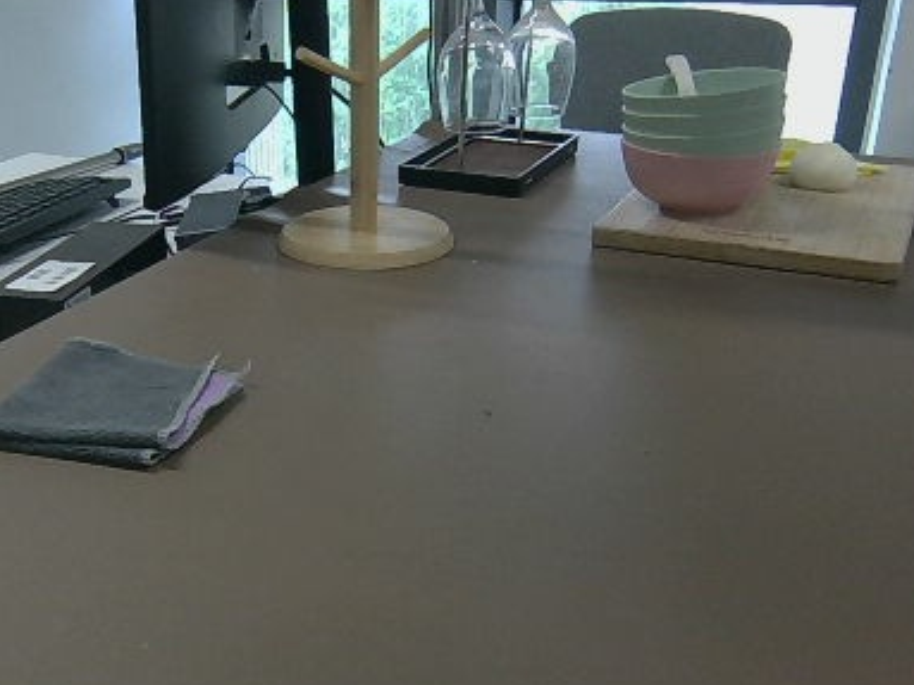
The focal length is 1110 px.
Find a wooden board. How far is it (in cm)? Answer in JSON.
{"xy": [855, 232], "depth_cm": 88.8}
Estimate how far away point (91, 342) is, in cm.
70.6
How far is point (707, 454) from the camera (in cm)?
58.8
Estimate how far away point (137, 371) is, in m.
0.67
